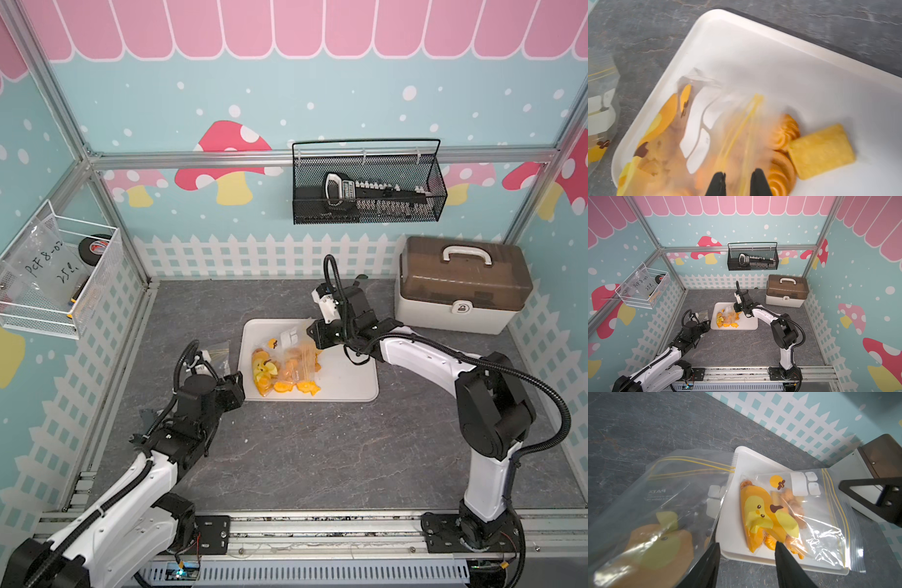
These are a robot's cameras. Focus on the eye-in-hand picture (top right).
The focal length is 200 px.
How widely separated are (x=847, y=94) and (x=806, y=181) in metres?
0.096

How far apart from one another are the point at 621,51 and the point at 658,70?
0.345ft

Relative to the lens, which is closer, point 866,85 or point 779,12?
point 866,85

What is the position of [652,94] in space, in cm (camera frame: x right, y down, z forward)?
(-14.0, -0.5, 29.0)

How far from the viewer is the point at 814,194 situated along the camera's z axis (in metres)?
0.209

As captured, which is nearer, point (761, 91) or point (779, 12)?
point (761, 91)

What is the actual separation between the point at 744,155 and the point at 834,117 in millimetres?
105

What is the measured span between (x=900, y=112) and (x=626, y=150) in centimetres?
33.9

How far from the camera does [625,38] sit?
0.356 meters

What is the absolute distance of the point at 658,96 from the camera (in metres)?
0.294

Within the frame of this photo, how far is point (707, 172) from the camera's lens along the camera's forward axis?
0.757 feet

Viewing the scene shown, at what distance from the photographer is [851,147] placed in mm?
199

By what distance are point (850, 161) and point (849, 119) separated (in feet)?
0.128

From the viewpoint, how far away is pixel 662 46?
0.322 metres

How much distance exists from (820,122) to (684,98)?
6.65 inches

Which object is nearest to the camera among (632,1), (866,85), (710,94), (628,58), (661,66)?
(866,85)

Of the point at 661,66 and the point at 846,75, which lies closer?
the point at 846,75

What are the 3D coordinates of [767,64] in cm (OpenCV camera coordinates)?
(2.9, -4.1, 25.4)

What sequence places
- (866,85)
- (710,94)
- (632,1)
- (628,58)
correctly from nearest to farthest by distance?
(866,85) → (710,94) → (628,58) → (632,1)

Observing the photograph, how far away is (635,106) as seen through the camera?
30.8 cm

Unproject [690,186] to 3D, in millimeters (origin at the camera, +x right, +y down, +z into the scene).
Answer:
(-62, 92, 232)

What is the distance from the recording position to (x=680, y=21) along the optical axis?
0.324 meters

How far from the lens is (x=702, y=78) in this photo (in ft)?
0.914
